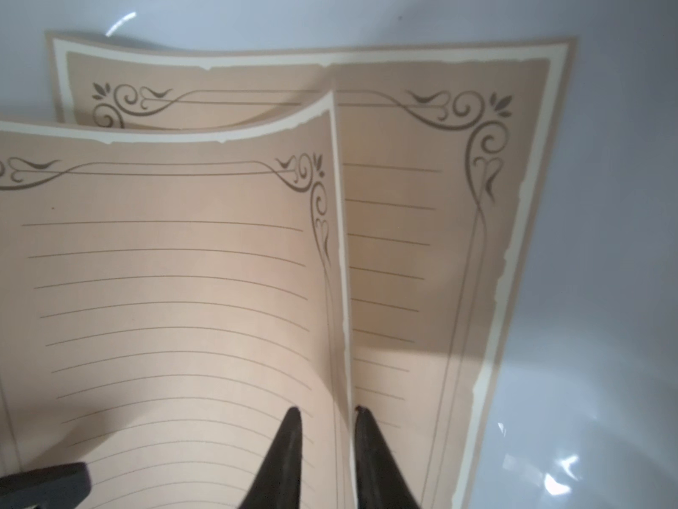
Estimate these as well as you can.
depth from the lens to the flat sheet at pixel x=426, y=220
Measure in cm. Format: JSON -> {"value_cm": 10.2}
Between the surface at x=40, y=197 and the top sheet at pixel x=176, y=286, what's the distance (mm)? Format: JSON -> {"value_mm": 59}
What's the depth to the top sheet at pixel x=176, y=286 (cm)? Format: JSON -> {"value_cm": 12.0}
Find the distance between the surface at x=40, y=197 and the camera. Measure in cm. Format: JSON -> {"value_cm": 10.6}
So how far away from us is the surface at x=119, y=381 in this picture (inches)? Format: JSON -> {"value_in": 4.9}
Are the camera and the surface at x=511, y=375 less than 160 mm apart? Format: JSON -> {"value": true}
